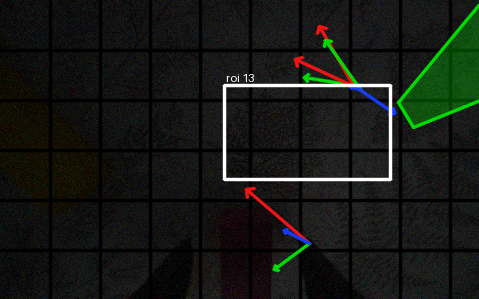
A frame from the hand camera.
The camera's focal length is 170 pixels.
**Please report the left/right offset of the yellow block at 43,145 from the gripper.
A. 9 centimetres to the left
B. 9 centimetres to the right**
A. 9 centimetres to the left

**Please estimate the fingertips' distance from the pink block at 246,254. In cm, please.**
1 centimetre

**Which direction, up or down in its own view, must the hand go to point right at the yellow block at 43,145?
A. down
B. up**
B. up

